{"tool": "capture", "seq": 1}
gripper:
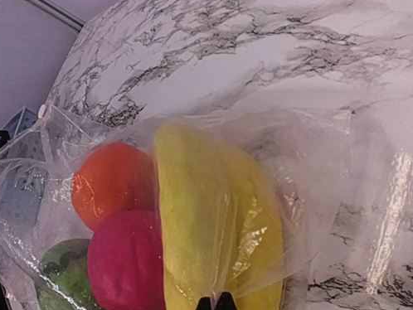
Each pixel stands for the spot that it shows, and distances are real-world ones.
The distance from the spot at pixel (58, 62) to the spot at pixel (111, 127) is 0.570 metres.
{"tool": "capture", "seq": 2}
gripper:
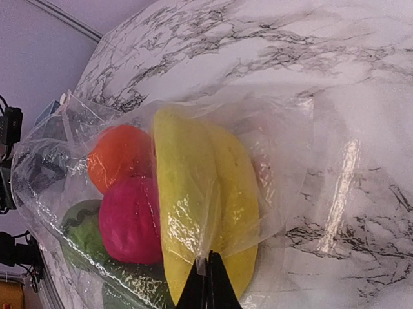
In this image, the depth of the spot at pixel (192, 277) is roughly 0.074 metres.
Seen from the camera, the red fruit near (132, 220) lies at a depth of 0.144 metres.
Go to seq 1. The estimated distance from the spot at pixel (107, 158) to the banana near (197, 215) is 0.103 metres.
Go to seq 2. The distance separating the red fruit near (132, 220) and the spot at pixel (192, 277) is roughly 0.083 metres.
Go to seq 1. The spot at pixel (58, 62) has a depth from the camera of 0.749 metres.
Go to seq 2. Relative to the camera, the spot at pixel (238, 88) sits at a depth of 0.201 metres.
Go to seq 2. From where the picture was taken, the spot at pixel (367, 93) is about 0.124 metres away.
